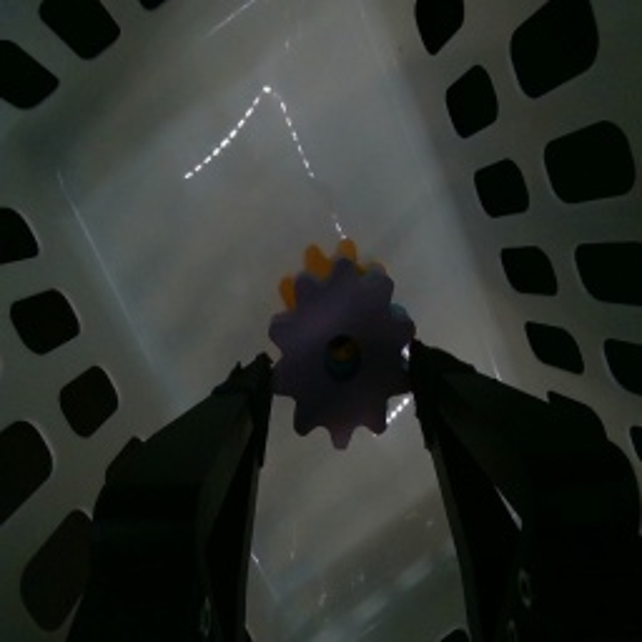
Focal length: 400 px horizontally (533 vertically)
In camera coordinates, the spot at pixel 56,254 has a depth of 15.7 centimetres.
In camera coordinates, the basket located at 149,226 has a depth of 17.8 centimetres.
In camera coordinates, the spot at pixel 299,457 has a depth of 19.6 centimetres.
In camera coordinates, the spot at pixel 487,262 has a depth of 17.2 centimetres.
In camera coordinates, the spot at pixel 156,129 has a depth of 17.0 centimetres.
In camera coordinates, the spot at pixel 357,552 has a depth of 20.3 centimetres.
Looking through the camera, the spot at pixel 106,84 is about 15.4 centimetres away.
